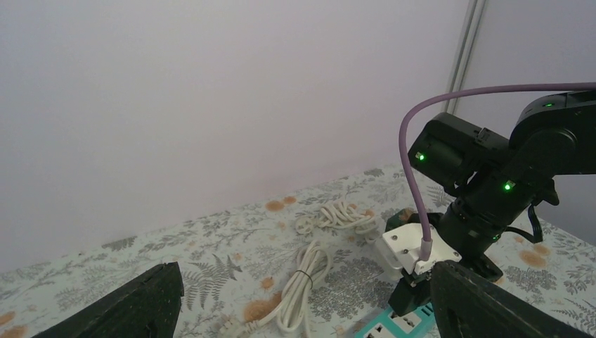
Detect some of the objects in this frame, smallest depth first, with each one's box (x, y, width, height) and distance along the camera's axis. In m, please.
- white coiled cable: [219, 240, 113, 98], 0.486 m
- white coiled cable: [295, 201, 85, 42], 0.605 m

